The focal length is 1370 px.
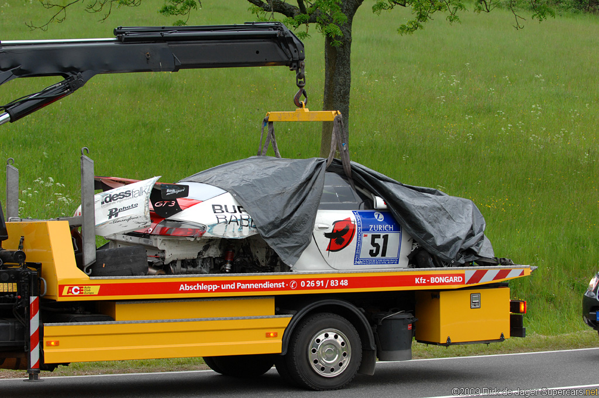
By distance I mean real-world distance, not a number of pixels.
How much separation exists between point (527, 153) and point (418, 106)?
8.97 meters

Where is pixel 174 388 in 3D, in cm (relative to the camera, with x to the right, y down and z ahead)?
(-144, 219, 1580)

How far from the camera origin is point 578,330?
2427 cm

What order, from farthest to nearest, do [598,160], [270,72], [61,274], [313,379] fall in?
[270,72]
[598,160]
[313,379]
[61,274]

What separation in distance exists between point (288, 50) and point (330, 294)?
316 centimetres

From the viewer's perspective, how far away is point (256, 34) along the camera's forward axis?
53.9 feet

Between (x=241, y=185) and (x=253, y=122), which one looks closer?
(x=241, y=185)

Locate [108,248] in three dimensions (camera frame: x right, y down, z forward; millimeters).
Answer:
(-2058, 533, 14742)

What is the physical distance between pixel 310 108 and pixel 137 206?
31.0m

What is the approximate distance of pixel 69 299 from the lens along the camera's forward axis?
12.8 meters

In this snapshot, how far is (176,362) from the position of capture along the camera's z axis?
19328 mm

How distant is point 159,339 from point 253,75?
42441 millimetres

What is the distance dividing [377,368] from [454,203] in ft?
9.96

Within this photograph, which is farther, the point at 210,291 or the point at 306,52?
the point at 306,52

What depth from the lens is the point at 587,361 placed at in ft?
63.0

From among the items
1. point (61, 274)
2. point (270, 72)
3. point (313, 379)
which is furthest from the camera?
point (270, 72)

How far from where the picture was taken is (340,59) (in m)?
32.4

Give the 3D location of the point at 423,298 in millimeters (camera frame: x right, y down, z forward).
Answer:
(1558, 1242, 17141)

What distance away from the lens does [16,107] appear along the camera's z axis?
13859mm

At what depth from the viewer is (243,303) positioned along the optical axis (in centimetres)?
1454

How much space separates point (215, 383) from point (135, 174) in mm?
15825

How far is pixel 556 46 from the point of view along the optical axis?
77812 mm
